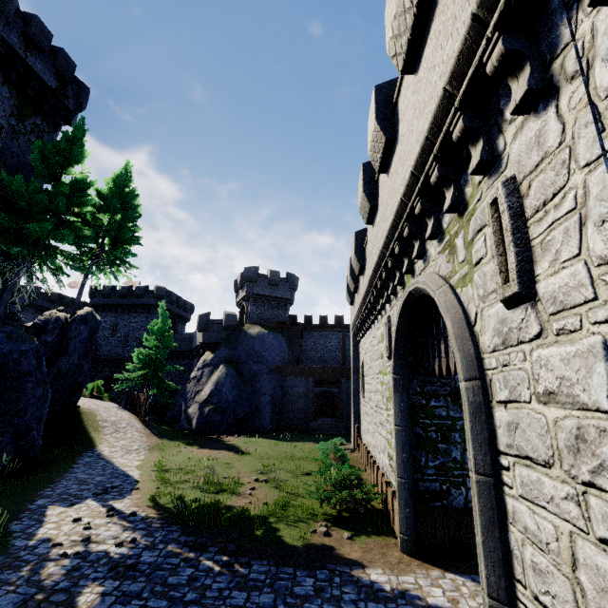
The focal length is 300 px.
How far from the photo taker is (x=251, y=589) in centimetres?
643

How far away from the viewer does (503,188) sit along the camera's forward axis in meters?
3.63

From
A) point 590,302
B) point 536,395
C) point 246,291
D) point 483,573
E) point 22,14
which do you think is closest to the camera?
point 590,302

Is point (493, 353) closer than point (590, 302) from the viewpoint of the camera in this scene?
No

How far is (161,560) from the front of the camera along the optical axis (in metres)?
7.38

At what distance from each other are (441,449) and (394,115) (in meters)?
9.26

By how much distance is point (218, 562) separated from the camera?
24.1 feet

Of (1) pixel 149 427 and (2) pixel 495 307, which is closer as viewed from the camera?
(2) pixel 495 307

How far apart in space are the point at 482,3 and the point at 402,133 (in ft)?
12.5

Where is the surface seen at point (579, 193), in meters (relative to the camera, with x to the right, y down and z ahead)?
(2.42, -0.98, 2.68)

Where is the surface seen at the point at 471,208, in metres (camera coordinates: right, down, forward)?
(2.59, -1.47, 4.70)

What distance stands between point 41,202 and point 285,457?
62.6ft

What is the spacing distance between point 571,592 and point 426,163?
5973mm

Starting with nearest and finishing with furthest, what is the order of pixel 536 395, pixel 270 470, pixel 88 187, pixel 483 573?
pixel 536 395 < pixel 483 573 < pixel 270 470 < pixel 88 187

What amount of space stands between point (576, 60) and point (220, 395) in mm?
27716

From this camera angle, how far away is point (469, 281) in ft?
15.5

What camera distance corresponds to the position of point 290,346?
37375mm

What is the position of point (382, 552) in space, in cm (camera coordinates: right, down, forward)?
(207, 656, 802)

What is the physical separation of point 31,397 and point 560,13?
19772 mm

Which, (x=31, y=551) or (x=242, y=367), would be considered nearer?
(x=31, y=551)

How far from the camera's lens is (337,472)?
36.9 ft

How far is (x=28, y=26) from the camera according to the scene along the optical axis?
21.0 metres

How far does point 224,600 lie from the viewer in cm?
607
